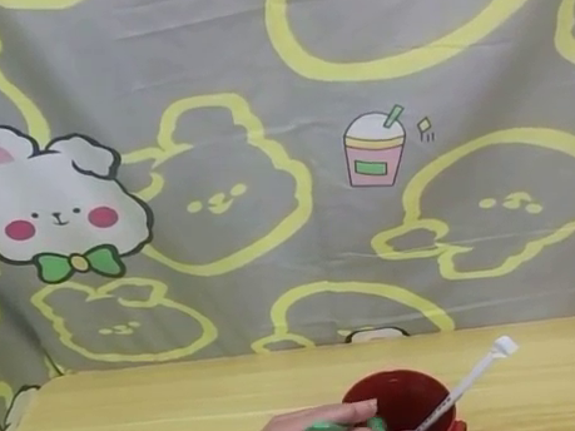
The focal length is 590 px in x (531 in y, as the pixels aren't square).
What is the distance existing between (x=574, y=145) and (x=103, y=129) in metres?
0.401

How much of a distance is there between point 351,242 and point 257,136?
0.149 meters

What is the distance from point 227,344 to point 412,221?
0.278m

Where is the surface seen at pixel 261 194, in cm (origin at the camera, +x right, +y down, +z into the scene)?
(-2.4, -2.0, 57.4)

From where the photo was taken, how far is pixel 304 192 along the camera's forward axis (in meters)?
0.576

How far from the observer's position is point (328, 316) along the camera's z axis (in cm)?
65.5

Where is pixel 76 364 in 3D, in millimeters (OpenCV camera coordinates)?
(-273, 214, 741)

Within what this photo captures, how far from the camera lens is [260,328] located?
0.667 meters

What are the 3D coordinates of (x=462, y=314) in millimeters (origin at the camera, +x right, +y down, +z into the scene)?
(195, 123, 645)

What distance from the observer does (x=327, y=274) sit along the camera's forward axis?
0.624 metres

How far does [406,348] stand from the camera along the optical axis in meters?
0.650

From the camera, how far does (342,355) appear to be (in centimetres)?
66.5

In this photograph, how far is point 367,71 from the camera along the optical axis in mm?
501

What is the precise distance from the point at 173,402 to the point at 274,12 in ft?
1.484

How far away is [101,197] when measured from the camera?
22.47 inches

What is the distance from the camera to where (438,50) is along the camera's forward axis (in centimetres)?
48.1
